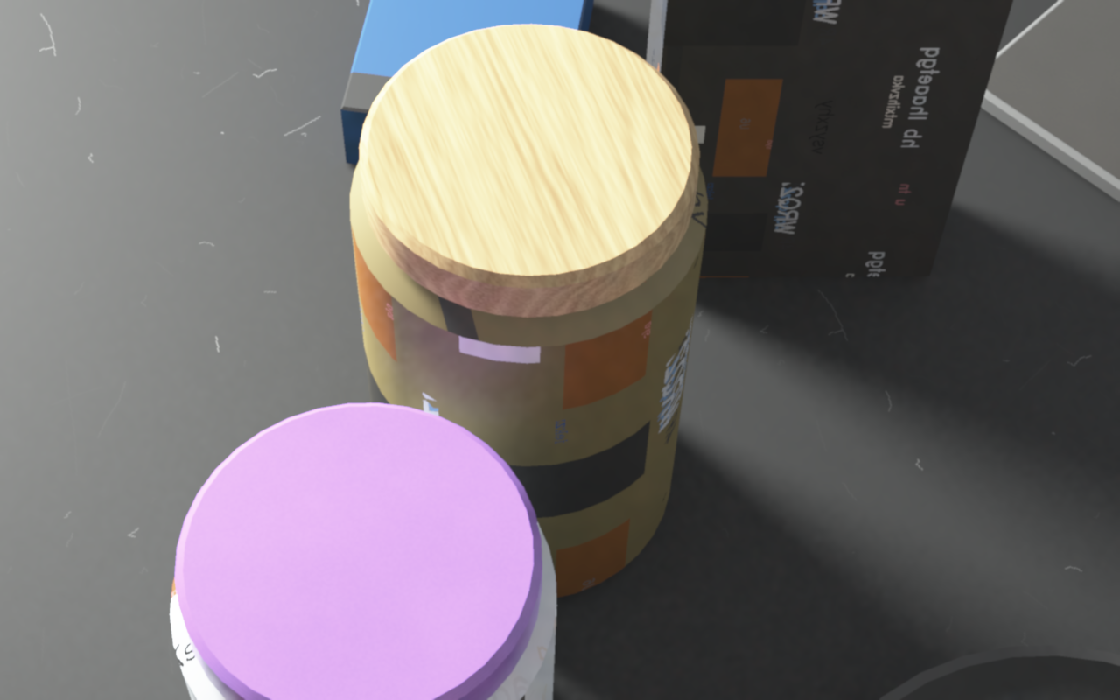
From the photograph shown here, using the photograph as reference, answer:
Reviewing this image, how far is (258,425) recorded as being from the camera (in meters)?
0.582

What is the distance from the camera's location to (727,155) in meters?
0.565

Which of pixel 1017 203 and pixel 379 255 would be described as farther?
pixel 1017 203

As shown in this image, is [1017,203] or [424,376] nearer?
[424,376]

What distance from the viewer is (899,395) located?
0.593 metres

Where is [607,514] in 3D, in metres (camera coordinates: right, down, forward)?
(0.013, 0.043, 0.517)

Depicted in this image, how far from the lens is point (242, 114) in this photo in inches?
25.53

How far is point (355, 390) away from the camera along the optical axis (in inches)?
23.21

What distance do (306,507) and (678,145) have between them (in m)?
0.117

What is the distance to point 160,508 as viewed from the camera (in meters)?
0.566

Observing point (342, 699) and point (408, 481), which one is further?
point (408, 481)

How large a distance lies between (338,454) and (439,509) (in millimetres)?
27

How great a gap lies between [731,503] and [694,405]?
0.035 meters

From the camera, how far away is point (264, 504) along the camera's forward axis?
439 mm

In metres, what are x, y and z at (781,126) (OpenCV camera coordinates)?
(0.062, -0.063, 0.555)

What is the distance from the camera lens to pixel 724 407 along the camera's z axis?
0.589m

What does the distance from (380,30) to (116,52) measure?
3.77 inches
